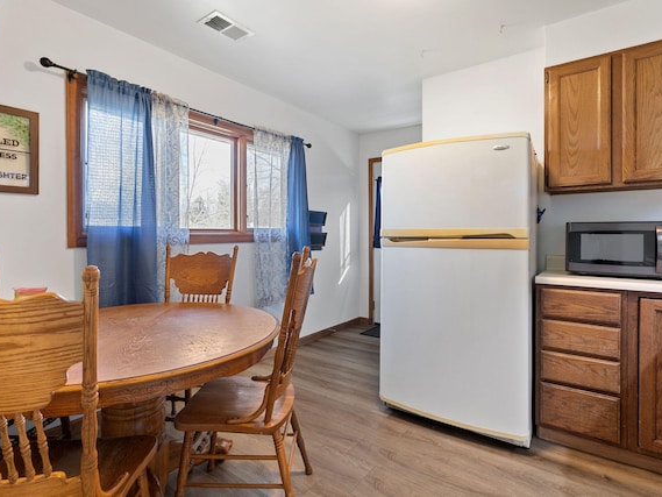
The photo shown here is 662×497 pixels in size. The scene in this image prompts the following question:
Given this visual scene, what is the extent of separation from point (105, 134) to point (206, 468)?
6.44ft

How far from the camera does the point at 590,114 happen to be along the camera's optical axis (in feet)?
6.99

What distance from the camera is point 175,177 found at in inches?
99.6

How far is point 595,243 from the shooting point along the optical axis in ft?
6.85

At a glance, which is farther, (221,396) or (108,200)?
(108,200)

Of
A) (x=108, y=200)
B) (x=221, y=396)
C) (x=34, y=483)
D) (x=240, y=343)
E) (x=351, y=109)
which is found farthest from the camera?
(x=351, y=109)

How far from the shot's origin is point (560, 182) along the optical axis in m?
2.23

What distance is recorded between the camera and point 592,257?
2.10 metres

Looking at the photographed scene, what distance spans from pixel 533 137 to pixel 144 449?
9.44 ft

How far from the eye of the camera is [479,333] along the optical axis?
2.03 meters

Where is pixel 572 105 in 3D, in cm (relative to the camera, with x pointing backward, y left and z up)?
(-219, -142, 84)

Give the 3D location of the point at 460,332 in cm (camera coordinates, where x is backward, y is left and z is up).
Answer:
(-209, -73, -48)

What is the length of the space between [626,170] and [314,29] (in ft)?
6.61

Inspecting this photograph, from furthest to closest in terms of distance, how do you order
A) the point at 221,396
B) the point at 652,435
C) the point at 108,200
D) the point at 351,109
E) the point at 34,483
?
the point at 351,109 > the point at 108,200 > the point at 652,435 > the point at 221,396 > the point at 34,483

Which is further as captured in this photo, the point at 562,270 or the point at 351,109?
the point at 351,109

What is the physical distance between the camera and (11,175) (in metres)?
1.86

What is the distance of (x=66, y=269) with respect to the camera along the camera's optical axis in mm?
2082

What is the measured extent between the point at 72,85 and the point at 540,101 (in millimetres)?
3031

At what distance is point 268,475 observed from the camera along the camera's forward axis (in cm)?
175

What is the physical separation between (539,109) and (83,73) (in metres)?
2.97

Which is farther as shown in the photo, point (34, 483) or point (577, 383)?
point (577, 383)

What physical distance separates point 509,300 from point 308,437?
4.42 ft

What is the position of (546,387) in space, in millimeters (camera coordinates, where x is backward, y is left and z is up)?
(-2040, -1184, -763)
